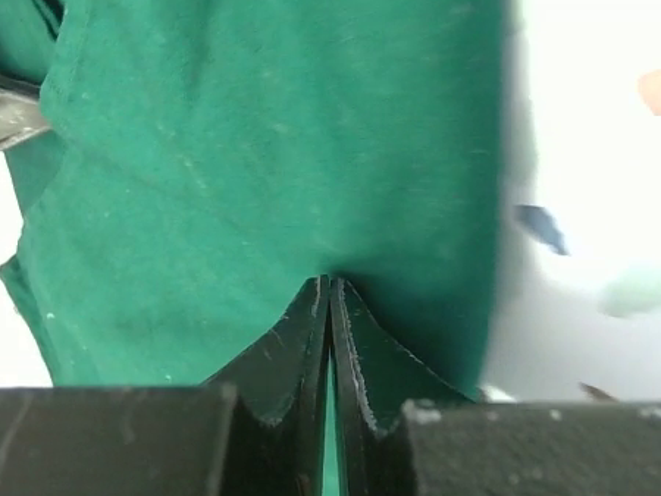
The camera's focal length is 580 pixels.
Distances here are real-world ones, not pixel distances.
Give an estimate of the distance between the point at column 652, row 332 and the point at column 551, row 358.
The distance is about 2.3 centimeters.

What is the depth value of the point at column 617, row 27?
Approximately 7.4 centimeters.

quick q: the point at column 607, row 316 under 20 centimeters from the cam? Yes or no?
yes

